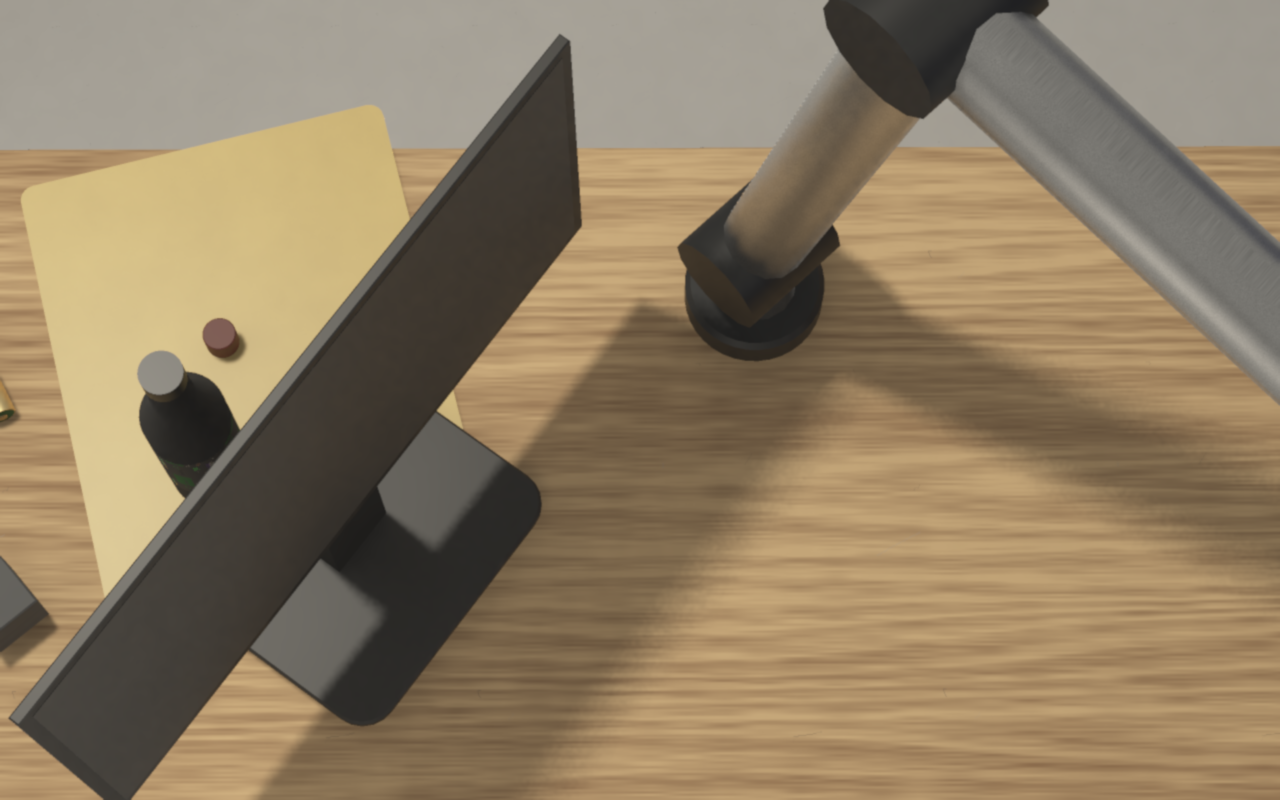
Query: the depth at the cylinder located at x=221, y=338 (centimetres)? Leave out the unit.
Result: 207
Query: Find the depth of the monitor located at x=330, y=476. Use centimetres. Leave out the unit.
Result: 181
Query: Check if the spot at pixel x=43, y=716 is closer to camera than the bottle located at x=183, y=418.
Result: Yes.
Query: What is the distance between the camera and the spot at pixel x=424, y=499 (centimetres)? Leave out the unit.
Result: 204
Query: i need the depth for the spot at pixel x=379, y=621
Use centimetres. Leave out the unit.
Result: 202
